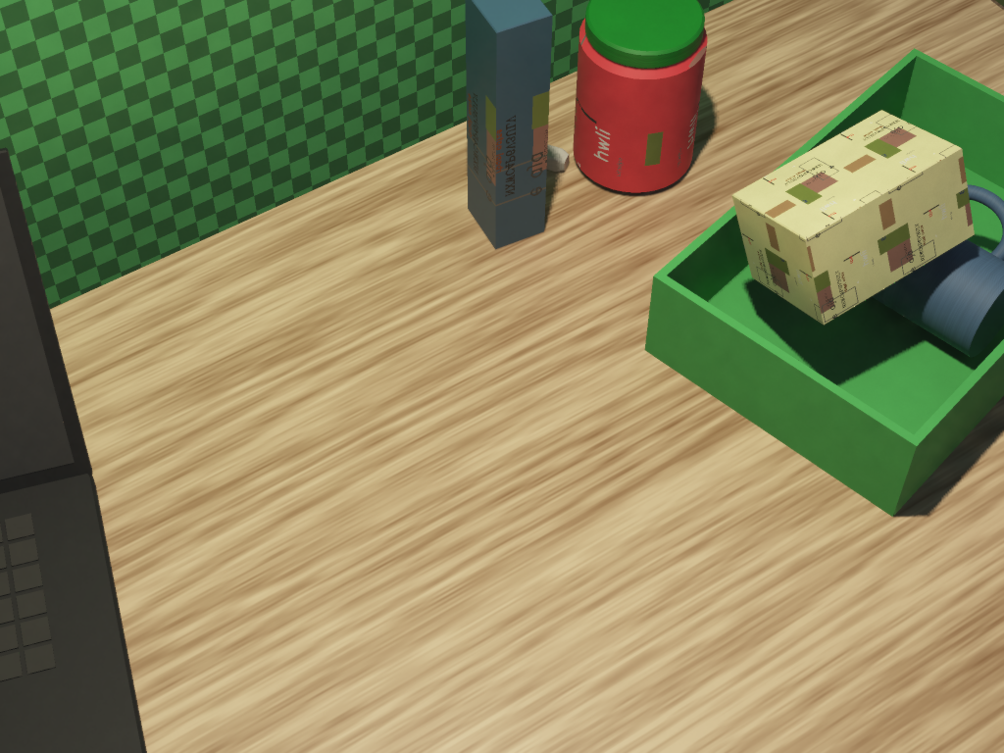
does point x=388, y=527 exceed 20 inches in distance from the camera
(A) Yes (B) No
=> (A)
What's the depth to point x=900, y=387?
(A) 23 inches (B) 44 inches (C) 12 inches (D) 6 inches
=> (B)
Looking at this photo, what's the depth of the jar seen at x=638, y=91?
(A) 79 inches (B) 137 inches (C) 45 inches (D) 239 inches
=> (C)
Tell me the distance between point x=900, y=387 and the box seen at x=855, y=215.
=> 6 inches
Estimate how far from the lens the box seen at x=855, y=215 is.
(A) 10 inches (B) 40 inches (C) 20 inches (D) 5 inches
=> (B)
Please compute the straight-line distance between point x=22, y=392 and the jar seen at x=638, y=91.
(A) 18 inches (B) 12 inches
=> (A)
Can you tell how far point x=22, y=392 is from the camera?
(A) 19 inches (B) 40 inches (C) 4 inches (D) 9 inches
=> (B)
